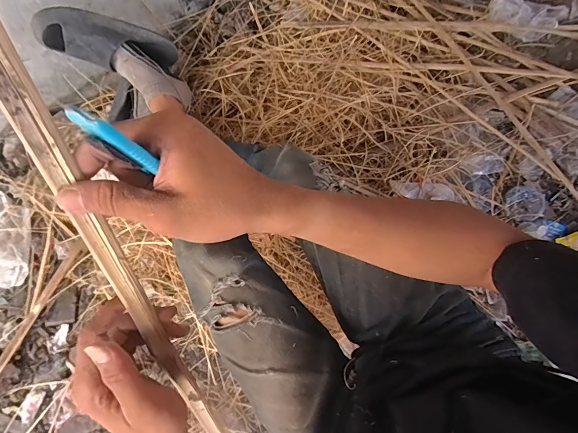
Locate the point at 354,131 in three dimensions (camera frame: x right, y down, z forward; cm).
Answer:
(17.0, -21.9, 88.4)

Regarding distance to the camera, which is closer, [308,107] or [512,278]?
[512,278]

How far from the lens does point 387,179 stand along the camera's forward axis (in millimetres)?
840

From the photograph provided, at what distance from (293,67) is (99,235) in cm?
82.0

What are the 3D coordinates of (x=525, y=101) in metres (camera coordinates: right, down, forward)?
(0.605, -0.292, 0.839)

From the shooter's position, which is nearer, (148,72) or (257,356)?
(257,356)

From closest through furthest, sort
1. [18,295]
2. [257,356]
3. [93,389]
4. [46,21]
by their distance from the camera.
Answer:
[93,389] → [257,356] → [46,21] → [18,295]

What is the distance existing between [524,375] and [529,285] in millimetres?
181

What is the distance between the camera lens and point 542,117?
832 mm

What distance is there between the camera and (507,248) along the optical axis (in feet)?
1.020

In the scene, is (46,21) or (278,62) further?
(278,62)

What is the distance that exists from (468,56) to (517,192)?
38.5 centimetres

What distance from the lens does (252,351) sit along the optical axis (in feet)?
1.688

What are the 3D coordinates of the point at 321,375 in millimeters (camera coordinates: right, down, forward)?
(47, 224, 491)

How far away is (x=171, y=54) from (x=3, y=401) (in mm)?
863

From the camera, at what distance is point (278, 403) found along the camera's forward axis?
19.05 inches

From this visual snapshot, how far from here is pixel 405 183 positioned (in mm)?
830

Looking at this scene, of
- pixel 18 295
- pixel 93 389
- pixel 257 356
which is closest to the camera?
pixel 93 389

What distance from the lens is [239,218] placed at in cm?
23.9

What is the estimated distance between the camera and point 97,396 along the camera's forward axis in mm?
280

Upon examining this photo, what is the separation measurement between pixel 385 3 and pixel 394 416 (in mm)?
1055

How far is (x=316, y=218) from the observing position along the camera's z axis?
10.36 inches

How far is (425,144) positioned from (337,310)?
1.626 feet
